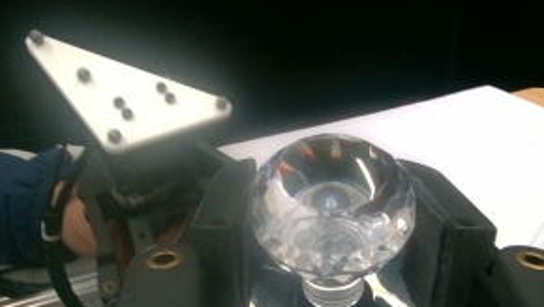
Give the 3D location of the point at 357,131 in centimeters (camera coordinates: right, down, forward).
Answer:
(10.5, -2.6, 49.9)

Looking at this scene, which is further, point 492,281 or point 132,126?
point 132,126

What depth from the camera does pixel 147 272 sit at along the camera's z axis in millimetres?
66

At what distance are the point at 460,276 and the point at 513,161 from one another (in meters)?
0.39

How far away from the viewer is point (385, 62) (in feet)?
4.33

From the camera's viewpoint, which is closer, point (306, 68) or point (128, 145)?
point (128, 145)

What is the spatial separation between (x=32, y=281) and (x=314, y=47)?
1.20 metres

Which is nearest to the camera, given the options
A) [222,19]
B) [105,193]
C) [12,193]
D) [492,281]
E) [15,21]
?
[492,281]

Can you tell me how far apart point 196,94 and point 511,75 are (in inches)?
59.27

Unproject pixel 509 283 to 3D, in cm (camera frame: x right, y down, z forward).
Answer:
(3.7, 2.0, 6.1)

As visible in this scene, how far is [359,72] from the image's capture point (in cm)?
129.9

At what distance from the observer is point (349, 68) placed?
128.1cm

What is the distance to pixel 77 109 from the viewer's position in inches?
6.89

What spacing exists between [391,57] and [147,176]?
1235mm

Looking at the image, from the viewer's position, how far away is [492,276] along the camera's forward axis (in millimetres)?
68

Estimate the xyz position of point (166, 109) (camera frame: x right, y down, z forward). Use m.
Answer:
(-0.046, -0.019, 0.181)

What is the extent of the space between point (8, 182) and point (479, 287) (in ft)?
1.01

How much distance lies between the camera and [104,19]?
3.271ft

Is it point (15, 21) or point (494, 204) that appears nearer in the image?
point (494, 204)

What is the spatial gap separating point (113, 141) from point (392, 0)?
4.114ft

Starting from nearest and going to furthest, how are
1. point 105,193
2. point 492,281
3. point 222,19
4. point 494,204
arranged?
point 492,281 → point 105,193 → point 494,204 → point 222,19

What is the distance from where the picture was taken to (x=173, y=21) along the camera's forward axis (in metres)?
1.05

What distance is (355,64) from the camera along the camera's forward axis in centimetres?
128.5
